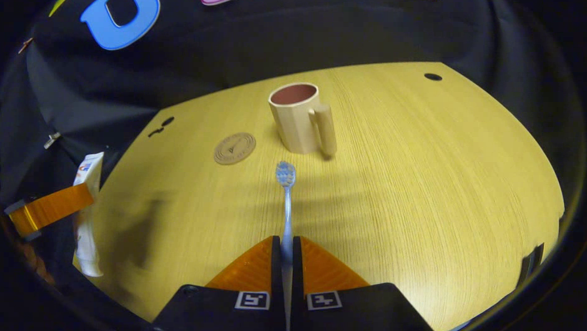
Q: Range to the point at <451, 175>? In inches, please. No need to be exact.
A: about 9 inches
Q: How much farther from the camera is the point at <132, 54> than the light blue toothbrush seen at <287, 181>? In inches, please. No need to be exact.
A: about 9 inches
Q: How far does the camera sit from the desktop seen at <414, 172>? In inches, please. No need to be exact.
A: about 10 inches
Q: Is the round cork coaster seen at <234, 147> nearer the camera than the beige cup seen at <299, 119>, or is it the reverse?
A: the beige cup
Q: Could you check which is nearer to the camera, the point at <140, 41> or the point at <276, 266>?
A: the point at <276, 266>
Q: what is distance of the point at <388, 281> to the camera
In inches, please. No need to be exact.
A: about 6 inches
